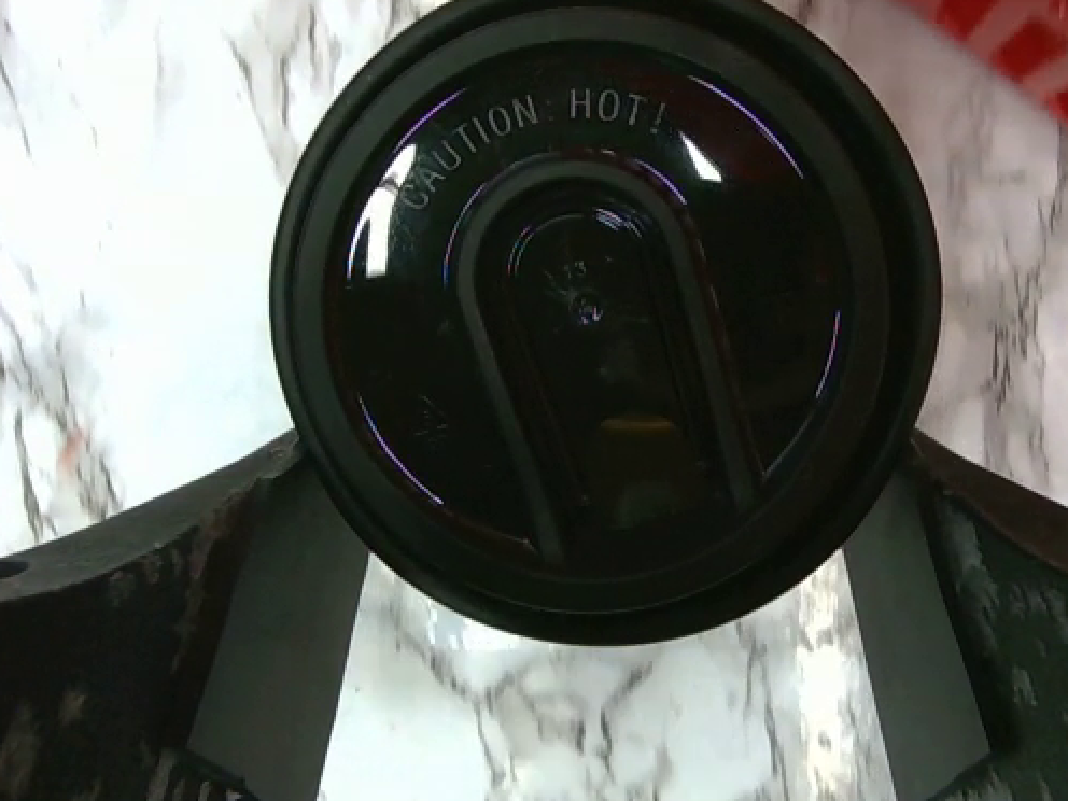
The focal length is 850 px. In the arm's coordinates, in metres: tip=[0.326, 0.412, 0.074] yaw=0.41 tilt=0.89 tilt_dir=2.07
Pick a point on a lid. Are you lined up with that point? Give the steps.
Lid: pixel (603, 330)
Going straight down, the gripper lands at: (606, 415)
Error right in the image ~ 0.007 m
Error up in the image ~ 0.016 m
Image right, in the arm's axes = (cos(yaw), sin(yaw)) = (cos(0.41), sin(0.41)) = (0.917, 0.399)
Image up, in the arm's axes = (-sin(yaw), cos(yaw)) = (-0.399, 0.917)
Move = error right * image right + error up * image up = 0.007 * (0.917, 0.399) + 0.016 * (-0.399, 0.917) = (0.000, 0.017) m
Goal = tip + move = (0.326, 0.412) + (0.000, 0.017) = (0.326, 0.429) m
Distance to move = sqrt(0.000**2 + 0.017**2) = 0.017 m
Lined up (within 0.02 m)? 0.017 < 0.02, so yes
